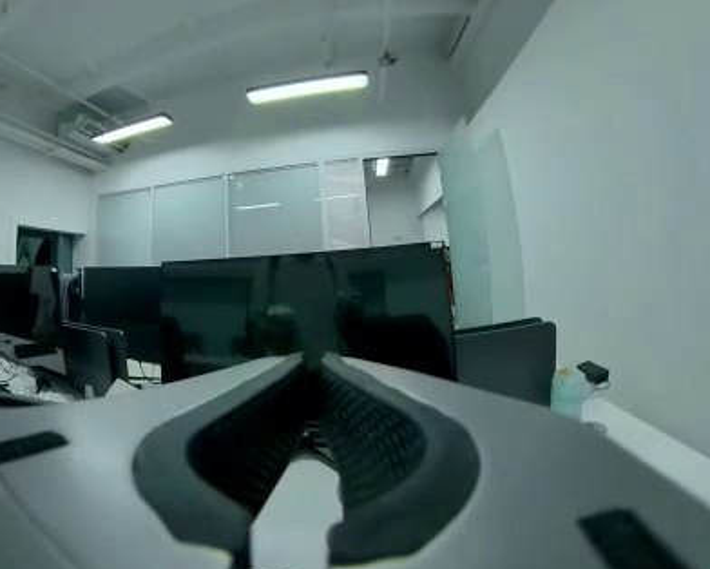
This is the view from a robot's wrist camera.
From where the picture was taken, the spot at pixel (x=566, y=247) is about 149 centimeters away.
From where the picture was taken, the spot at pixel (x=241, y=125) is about 279 centimeters away.
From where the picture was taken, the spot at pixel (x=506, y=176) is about 204 centimeters away.
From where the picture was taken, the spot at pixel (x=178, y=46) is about 170 centimeters away.
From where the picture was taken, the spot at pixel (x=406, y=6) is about 175 centimeters away.
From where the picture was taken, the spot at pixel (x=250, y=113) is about 277 centimeters away.
